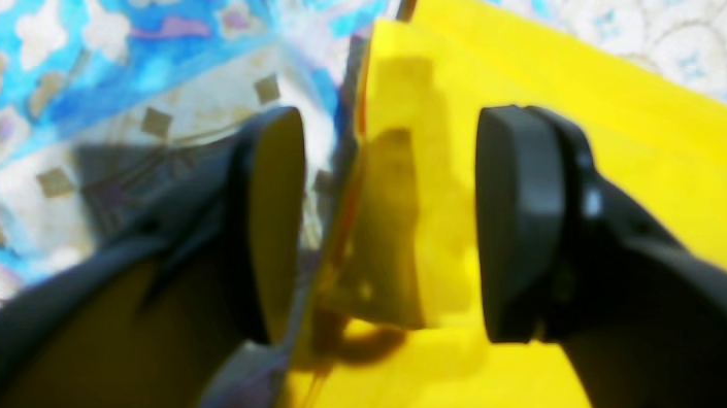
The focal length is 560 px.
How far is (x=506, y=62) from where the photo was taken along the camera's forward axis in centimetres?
17.1

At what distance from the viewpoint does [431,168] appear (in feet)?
0.522

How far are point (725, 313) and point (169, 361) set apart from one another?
0.072 meters

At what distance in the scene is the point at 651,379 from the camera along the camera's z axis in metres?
0.074

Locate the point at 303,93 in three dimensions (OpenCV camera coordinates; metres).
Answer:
(-0.017, -0.033, 0.167)

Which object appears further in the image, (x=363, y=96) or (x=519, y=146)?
(x=363, y=96)

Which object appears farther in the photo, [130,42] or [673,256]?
[130,42]

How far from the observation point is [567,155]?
86 mm

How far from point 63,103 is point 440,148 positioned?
104 mm

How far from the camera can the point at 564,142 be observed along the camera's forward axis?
0.287 feet

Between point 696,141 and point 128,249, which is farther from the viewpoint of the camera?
point 696,141

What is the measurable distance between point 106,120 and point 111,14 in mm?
29

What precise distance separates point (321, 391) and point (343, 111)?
8.3 cm

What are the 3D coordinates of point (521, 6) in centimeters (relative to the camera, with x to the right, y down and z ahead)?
(5.1, -6.4, 17.4)

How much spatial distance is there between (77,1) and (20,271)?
0.075 metres

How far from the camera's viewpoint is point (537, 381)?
0.173m

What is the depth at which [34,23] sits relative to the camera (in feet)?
0.506

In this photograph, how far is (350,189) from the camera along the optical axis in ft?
0.529

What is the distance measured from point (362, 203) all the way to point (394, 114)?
2.7 cm

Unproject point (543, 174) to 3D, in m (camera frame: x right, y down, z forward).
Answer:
(0.028, -0.005, 0.084)

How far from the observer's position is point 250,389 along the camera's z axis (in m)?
0.174
